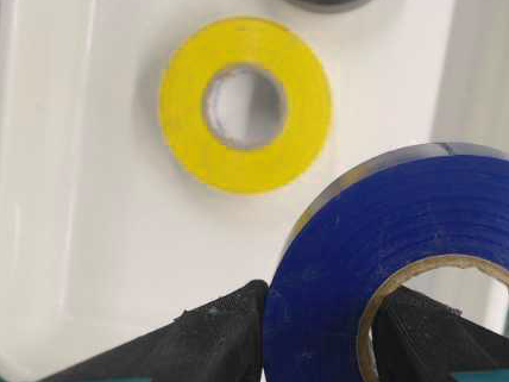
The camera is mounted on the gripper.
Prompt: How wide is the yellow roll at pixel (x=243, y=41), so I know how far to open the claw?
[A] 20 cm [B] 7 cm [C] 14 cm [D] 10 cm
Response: [B] 7 cm

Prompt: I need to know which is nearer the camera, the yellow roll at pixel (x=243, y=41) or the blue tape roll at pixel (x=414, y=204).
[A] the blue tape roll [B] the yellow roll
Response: [A] the blue tape roll

